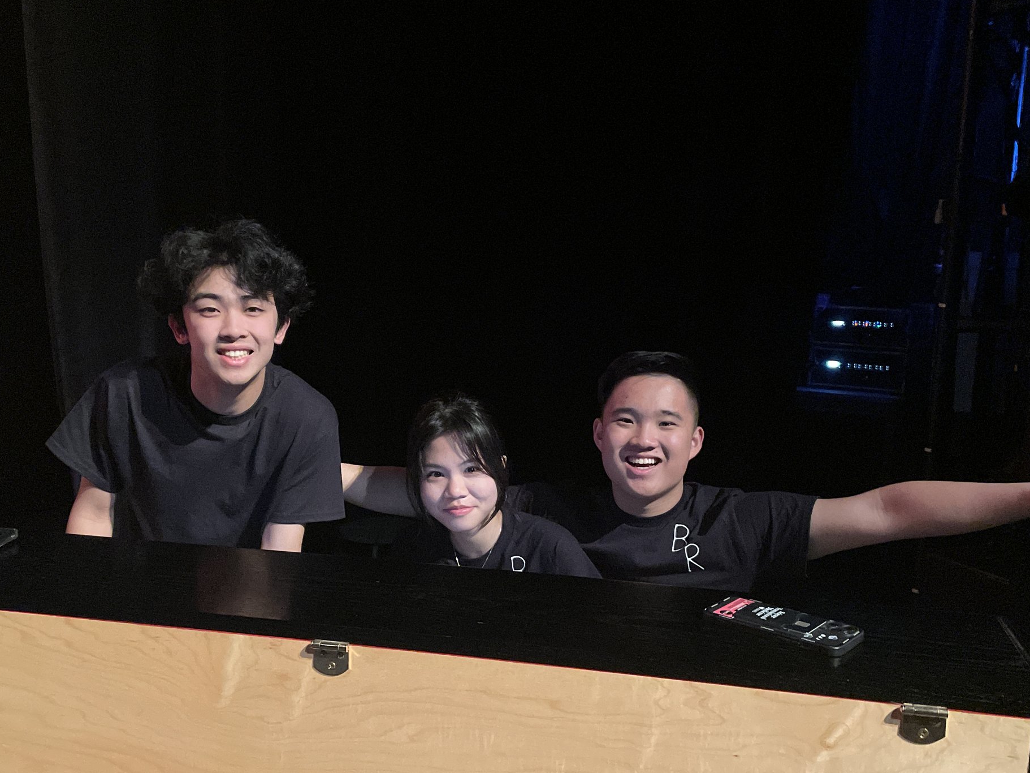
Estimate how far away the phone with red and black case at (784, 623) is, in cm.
111.8
